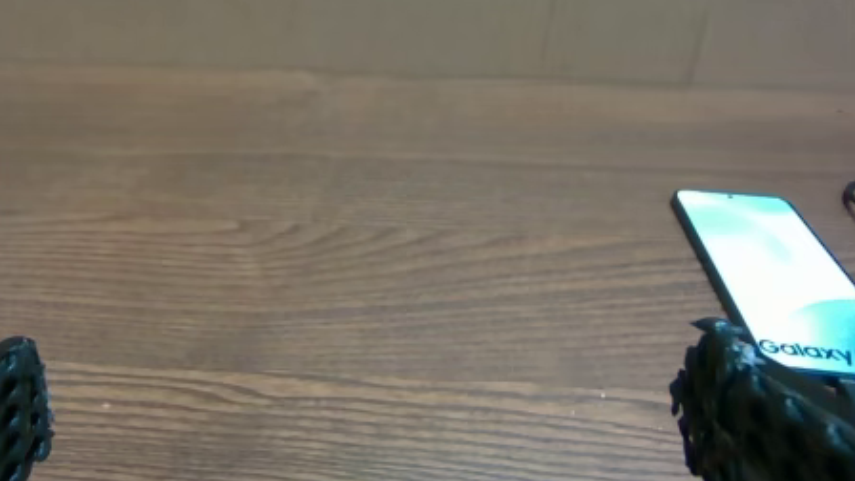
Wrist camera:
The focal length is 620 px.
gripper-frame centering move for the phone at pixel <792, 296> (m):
right 0.246, down 0.149
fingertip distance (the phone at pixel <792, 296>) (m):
0.350
